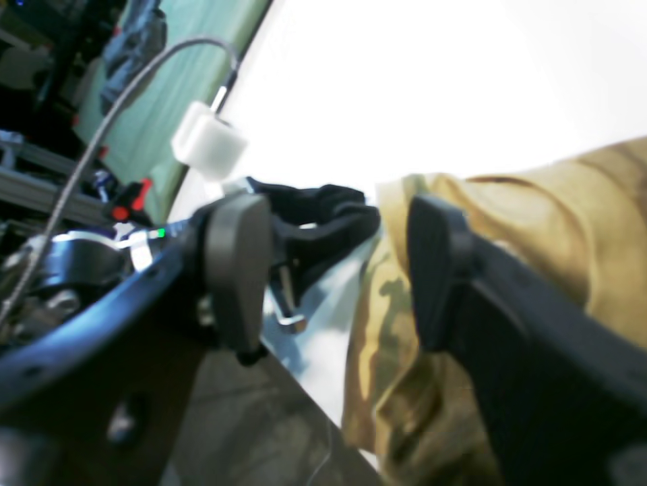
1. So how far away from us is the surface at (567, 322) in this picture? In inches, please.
2.4 inches
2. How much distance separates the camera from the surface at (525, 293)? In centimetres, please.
6.8 centimetres
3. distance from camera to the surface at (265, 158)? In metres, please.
0.422 metres
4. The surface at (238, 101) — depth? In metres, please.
0.501 metres
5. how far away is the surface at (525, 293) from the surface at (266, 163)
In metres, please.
0.377 metres
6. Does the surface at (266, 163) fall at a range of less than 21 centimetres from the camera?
No
